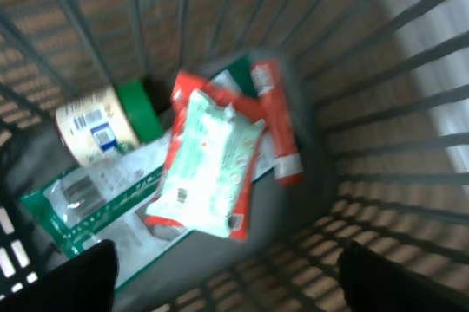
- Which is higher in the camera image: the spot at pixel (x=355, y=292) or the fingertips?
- In the camera image, the fingertips appear higher than the spot at pixel (x=355, y=292).
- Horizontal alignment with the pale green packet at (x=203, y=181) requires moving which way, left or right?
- Left!
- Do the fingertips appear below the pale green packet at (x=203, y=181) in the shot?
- Yes.
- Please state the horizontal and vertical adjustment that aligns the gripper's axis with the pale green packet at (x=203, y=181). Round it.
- It's 2 cm left and 7 cm down in the gripper's frame.
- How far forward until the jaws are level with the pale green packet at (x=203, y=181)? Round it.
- Still 17 cm.
